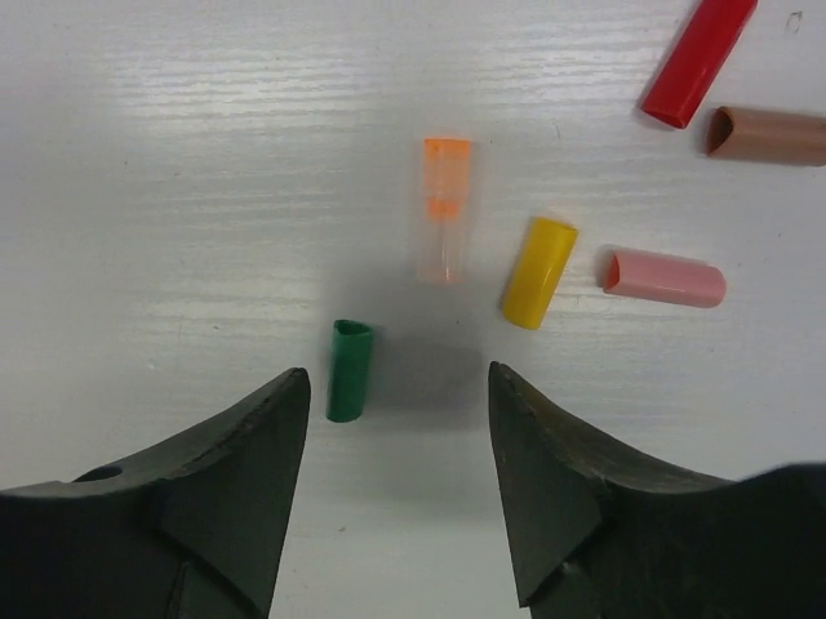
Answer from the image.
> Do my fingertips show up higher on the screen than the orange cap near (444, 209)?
no
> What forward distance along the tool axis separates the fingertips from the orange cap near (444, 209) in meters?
0.033
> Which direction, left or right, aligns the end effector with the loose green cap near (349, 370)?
left
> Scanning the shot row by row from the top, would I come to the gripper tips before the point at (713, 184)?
no
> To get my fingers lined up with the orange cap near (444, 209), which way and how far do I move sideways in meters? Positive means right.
+0.014
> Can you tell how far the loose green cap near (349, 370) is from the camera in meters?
0.155
